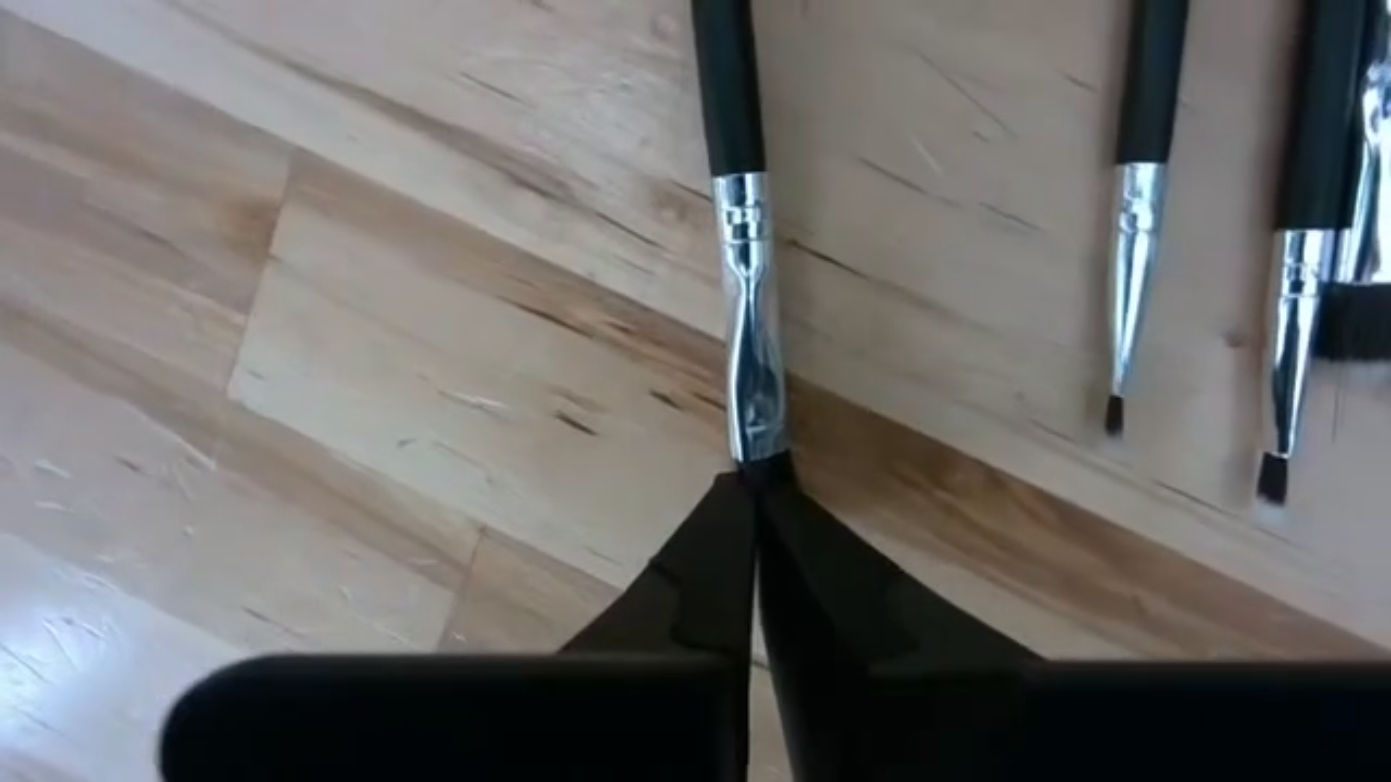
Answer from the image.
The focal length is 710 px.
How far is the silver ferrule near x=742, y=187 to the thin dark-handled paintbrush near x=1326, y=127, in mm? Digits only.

71

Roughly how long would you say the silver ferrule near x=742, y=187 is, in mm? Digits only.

39

